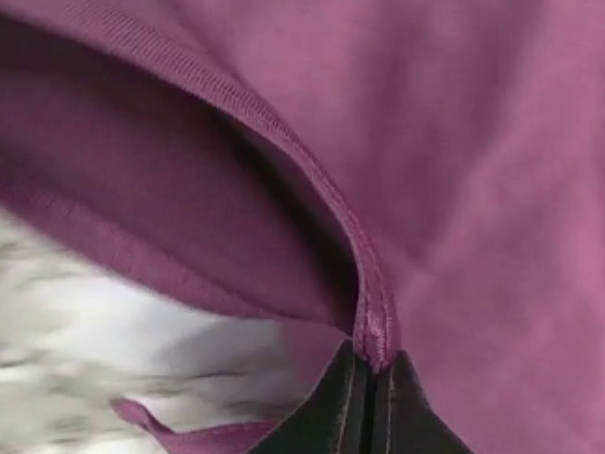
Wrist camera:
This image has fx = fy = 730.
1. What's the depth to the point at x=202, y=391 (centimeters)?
24.8 centimeters
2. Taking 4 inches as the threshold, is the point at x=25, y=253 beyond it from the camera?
yep
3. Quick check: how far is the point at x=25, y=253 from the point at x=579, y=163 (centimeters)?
17.2 centimeters
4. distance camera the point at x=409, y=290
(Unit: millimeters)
225 millimeters
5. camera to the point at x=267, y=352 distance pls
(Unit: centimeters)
24.1 centimeters
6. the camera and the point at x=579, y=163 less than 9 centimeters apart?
nope
